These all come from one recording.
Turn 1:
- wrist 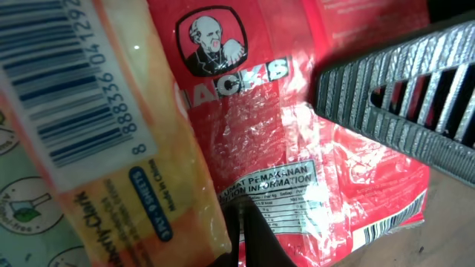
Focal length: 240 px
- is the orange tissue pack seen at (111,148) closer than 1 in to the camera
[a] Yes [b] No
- [b]
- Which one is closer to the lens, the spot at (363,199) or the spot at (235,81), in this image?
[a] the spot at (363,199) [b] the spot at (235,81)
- [b]
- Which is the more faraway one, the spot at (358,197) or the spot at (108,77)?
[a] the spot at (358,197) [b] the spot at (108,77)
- [a]
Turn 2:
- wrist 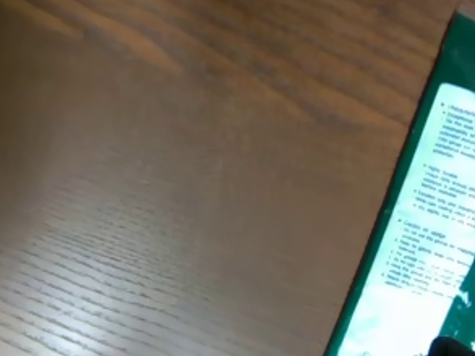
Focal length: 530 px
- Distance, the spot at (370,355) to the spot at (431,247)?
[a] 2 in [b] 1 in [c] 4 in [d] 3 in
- [d]
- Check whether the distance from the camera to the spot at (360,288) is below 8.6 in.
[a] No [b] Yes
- [a]
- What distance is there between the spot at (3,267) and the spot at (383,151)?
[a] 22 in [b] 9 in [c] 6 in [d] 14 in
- [b]
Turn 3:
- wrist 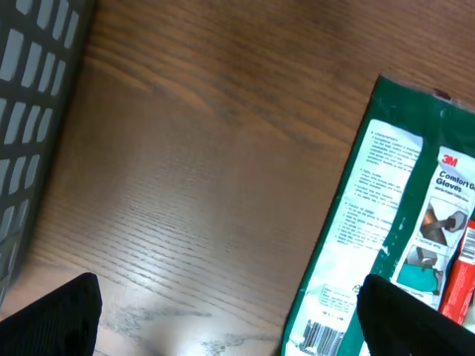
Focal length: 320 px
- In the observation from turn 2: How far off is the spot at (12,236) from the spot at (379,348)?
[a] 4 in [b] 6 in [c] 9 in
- [c]
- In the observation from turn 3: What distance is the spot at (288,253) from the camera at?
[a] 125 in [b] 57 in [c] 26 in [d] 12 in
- [d]
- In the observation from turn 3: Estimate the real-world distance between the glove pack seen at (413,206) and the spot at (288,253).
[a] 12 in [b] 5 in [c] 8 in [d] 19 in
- [b]
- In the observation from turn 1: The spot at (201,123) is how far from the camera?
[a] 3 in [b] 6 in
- [a]
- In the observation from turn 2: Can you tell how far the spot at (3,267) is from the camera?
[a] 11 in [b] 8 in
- [a]
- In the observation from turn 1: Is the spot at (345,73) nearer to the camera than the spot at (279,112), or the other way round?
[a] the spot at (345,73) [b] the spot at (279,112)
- [a]
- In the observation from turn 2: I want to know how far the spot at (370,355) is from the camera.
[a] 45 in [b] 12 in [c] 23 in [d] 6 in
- [b]
